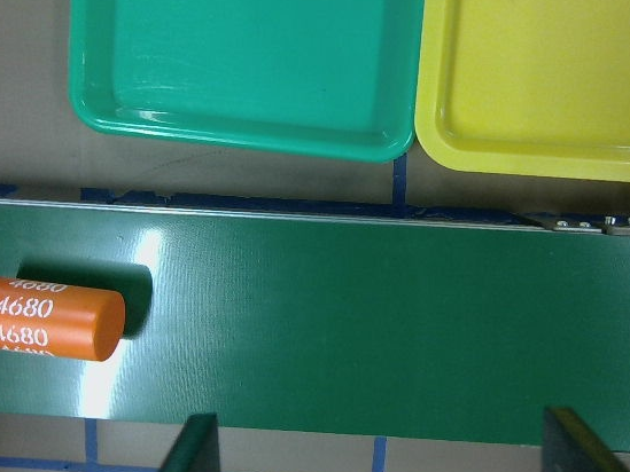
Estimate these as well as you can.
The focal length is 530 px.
Please compute the straight-line distance between the surface at (479, 345) and the surface at (406, 450). In millimetres, please. Reply in plain English. About 148 mm, straight-line.
Please compute the straight-line distance between the surface at (569, 212) and the surface at (504, 375). In millimetres, please. Reply in plain English. About 139 mm, straight-line.
Please compute the straight-line distance between the surface at (280, 84) and the surface at (131, 319). In millimetres, please. Reply in plain English. About 197 mm, straight-line.
What's nearer the camera in this picture, the surface at (589, 432) or the surface at (479, 345)? Reply in plain English. Looks like the surface at (589, 432).
distance camera the surface at (406, 450)
In millimetres, please. Reply in plain English. Roughly 443 mm.
